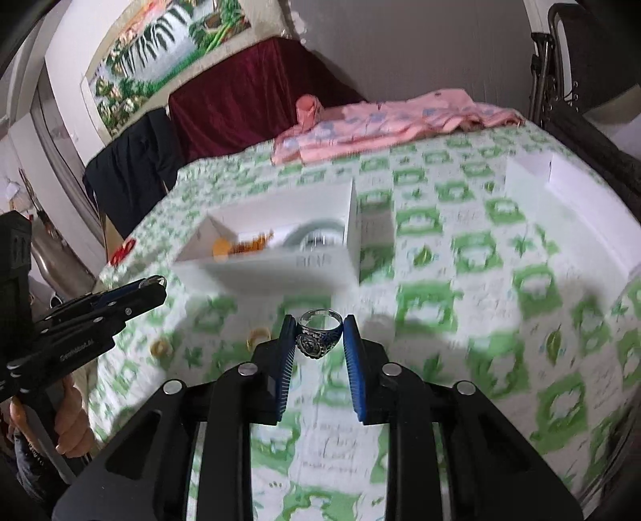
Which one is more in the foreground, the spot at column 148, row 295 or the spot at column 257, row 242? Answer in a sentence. Depth-wise, of the spot at column 148, row 295 and the spot at column 257, row 242, the nearer is the spot at column 148, row 295.
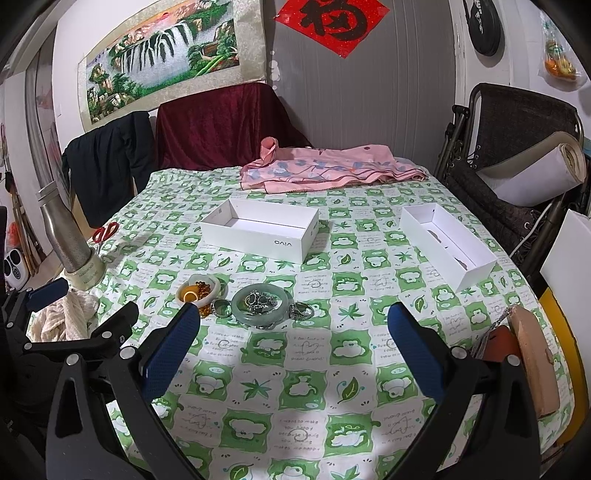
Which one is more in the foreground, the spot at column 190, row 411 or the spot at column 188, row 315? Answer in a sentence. Depth-wise, of the spot at column 190, row 411 and the spot at column 188, row 315, the nearer is the spot at column 188, row 315.
